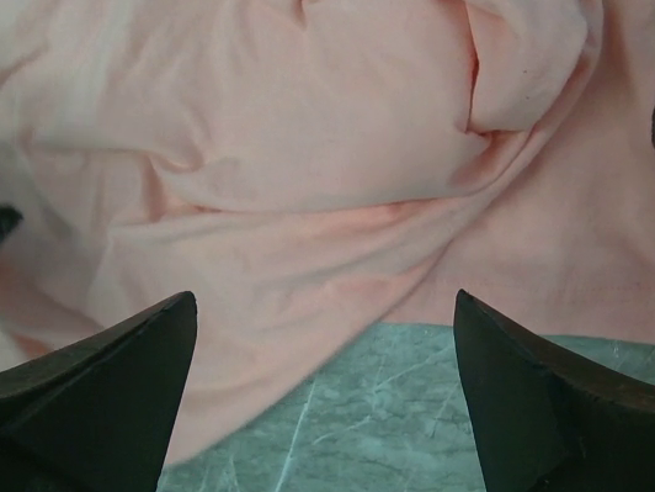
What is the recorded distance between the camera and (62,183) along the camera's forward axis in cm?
34.0

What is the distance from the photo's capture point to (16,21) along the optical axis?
1.074 feet

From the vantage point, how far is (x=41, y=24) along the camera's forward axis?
320 millimetres

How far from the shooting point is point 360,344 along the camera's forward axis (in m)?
0.28

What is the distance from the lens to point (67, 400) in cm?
8.1

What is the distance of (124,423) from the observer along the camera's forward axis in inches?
3.99

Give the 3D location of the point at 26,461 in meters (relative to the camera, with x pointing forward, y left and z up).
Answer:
(0.071, 0.044, -0.031)

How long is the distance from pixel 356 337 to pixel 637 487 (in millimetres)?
227

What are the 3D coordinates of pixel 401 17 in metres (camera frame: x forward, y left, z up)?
(0.234, -0.036, 0.111)

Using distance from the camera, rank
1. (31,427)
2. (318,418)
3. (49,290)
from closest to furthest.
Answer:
1. (31,427)
2. (318,418)
3. (49,290)

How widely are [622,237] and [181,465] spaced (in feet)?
1.06

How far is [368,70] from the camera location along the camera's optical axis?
0.25 meters

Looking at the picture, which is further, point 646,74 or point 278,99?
point 278,99

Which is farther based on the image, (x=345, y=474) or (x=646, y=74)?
(x=345, y=474)

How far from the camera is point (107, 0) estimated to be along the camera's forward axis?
29.8cm

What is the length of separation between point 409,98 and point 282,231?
0.340 feet

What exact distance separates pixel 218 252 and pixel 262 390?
9.3cm

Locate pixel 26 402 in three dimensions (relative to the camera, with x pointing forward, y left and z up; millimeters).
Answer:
(71, 44, -23)

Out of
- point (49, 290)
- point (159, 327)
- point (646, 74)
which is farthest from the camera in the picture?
point (49, 290)

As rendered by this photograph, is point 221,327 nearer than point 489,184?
No

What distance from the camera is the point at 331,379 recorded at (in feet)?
0.96

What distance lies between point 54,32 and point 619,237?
357mm

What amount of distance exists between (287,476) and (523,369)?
0.27m
